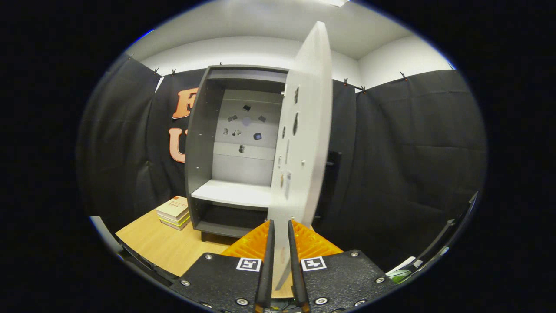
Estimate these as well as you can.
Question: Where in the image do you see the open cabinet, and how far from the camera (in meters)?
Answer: (204, 143), 0.563 meters

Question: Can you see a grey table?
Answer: nope

